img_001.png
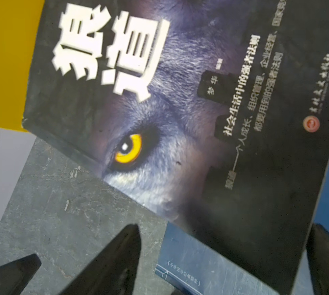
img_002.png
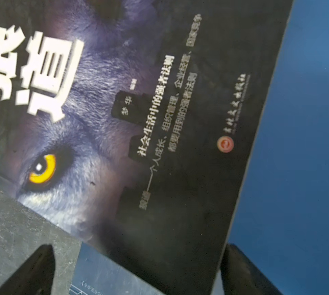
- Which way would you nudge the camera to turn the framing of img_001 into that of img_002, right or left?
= right
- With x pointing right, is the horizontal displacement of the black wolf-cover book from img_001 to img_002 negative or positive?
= negative
